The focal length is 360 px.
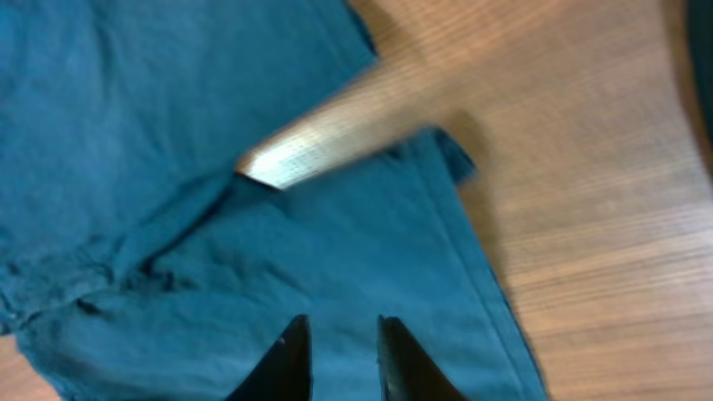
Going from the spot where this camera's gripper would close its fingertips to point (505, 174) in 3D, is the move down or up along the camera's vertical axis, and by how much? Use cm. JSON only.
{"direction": "up", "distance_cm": 4.8}

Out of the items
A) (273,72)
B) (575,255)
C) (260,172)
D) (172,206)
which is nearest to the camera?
(575,255)

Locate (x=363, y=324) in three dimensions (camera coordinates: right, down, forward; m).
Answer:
(0.007, 0.086, 0.246)

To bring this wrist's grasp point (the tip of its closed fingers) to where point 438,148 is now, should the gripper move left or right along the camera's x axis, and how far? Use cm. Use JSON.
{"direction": "right", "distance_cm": 4.5}

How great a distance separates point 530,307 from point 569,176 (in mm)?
78

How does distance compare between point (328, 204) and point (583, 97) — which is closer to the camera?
point (583, 97)

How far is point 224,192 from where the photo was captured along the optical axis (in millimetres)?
248

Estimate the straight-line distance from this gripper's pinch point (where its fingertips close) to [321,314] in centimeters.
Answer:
16.9

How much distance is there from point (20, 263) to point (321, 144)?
367mm

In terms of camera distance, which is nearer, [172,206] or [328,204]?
[328,204]

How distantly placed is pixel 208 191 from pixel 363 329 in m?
0.14

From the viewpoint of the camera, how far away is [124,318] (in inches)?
13.03

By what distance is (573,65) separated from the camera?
0.528 ft

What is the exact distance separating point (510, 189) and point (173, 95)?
0.711 ft

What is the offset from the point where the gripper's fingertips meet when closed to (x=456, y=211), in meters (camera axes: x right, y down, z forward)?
(0.057, -0.028, 0.105)

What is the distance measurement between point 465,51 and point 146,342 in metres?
0.36

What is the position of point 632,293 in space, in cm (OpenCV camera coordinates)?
(14.3, 4.8, 18.3)

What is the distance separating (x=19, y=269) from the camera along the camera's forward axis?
36.8cm

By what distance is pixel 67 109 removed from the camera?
275 mm

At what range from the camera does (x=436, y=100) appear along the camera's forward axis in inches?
7.27

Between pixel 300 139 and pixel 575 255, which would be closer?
pixel 575 255

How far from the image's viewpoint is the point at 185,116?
0.24m

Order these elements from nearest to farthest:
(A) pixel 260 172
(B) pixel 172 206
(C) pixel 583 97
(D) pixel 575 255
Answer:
1. (C) pixel 583 97
2. (D) pixel 575 255
3. (A) pixel 260 172
4. (B) pixel 172 206

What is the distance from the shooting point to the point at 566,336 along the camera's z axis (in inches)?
7.96

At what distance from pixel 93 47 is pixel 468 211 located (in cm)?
27.2

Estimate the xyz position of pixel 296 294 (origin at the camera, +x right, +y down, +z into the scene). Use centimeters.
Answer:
(-4.0, 6.8, 25.6)

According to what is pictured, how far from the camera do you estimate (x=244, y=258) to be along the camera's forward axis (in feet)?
0.85
